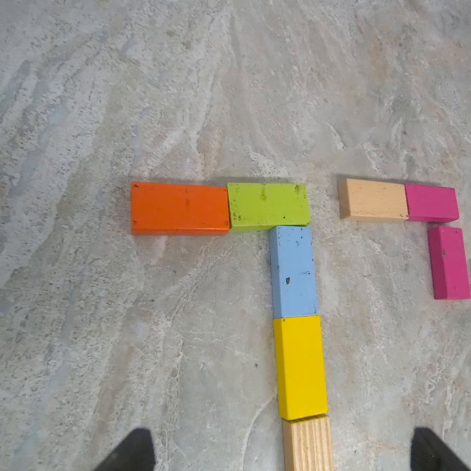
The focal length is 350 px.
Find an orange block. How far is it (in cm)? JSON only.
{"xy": [170, 208], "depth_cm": 22.3}
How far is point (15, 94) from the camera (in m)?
0.216
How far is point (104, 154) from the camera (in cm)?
22.9
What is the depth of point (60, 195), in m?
0.214
